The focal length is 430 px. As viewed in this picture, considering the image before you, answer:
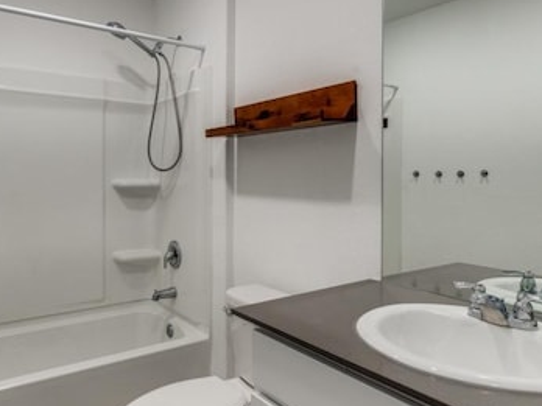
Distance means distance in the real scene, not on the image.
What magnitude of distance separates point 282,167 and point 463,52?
2.88ft

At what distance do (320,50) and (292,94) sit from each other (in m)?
0.22

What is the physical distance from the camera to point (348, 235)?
5.41ft

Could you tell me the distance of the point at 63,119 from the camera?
255cm

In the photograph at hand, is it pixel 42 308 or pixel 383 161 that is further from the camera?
pixel 42 308

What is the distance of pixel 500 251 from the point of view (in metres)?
1.24

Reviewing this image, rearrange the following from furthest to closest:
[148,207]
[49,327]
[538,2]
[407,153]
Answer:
[148,207], [49,327], [407,153], [538,2]

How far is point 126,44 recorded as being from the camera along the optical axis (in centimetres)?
278

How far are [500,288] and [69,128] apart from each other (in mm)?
2417

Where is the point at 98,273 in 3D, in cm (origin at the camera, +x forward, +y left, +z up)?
(270, 110, -45)

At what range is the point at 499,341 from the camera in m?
1.08

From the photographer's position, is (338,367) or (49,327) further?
(49,327)

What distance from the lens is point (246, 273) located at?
2176 mm

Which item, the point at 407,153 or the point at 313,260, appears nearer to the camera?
the point at 407,153

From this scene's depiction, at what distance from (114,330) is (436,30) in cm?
239

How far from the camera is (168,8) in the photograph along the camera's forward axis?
2.74 meters

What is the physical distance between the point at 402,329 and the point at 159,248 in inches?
80.6

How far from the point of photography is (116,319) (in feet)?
8.74

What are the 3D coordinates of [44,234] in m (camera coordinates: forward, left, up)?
(2.51, 1.35, -0.18)

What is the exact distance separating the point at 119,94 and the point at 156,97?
0.79ft

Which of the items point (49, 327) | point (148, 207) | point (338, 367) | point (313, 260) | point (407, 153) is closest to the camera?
point (338, 367)

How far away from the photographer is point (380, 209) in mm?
1521

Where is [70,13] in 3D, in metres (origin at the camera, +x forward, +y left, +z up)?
(2.59, 1.23, 1.17)
